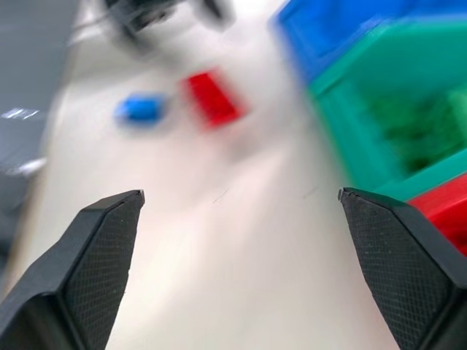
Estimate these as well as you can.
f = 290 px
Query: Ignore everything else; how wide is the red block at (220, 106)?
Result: Something like 1.3 inches.
